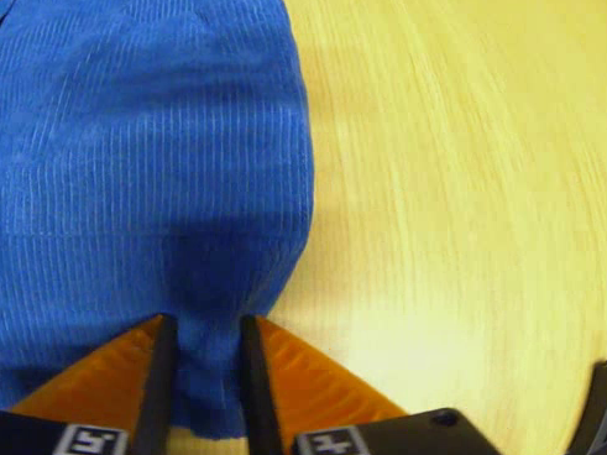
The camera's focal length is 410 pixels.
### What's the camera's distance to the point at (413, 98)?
About 194mm

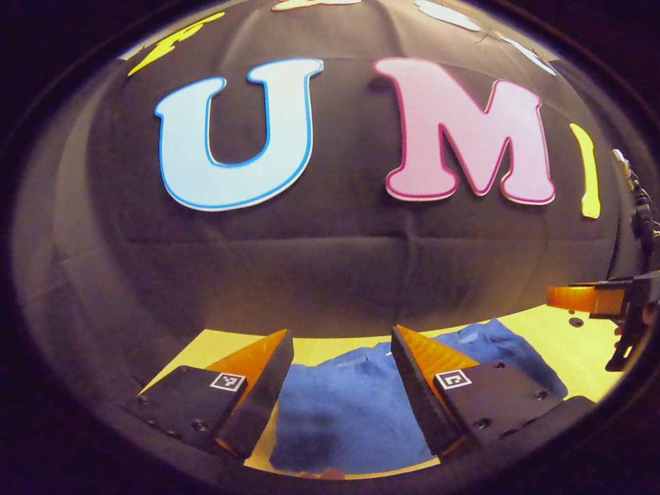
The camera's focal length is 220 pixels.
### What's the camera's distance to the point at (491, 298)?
About 369mm

